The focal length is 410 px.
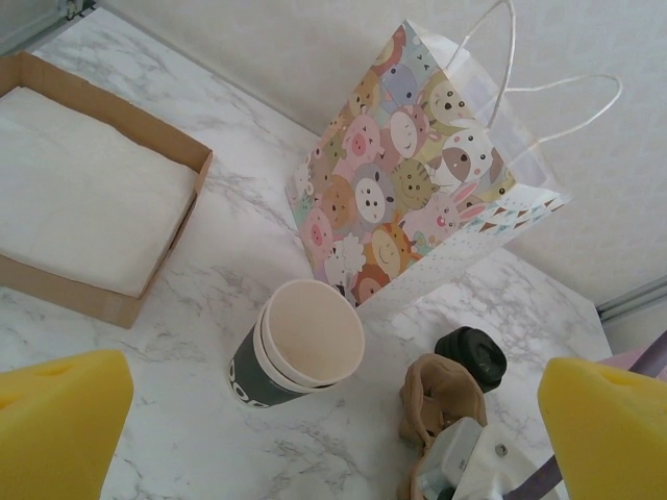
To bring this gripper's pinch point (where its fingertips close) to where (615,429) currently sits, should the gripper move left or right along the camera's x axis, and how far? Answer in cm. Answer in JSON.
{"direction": "right", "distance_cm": 4.9}

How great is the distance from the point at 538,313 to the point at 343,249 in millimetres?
500

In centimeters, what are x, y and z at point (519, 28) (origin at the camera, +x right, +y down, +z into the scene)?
(25.4, -29.8, 54.8)

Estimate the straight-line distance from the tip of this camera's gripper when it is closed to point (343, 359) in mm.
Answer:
245

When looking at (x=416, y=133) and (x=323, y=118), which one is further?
(x=323, y=118)

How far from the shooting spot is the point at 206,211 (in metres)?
0.484

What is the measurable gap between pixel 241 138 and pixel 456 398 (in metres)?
0.450

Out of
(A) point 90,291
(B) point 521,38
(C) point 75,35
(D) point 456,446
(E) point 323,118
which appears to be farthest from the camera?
(E) point 323,118

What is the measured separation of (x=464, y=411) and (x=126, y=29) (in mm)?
684

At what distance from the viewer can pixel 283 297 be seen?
0.332 metres

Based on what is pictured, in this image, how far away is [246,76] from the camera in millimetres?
658

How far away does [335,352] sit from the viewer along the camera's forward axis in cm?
34.2

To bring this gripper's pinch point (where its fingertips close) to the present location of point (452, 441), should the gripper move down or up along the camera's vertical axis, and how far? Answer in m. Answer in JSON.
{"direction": "down", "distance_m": 0.067}

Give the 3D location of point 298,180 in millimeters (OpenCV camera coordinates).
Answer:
(-45, -90, 546)

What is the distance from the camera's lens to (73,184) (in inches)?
15.42

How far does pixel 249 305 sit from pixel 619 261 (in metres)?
0.803

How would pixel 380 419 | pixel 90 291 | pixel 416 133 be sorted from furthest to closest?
1. pixel 380 419
2. pixel 416 133
3. pixel 90 291

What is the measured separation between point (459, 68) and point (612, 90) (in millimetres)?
309

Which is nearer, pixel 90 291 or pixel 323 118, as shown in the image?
pixel 90 291

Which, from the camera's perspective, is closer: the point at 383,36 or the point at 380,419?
the point at 380,419

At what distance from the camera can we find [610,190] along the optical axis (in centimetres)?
72.0

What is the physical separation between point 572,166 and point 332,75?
43.5 centimetres

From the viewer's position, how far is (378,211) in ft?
1.392

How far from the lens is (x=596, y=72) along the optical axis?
57.5cm

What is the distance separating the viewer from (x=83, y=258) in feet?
1.185

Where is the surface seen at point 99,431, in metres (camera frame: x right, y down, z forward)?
(-0.048, 0.038, 0.084)

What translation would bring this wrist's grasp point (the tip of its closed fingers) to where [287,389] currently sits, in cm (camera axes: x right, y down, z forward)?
(-3.6, 7.9, 21.8)
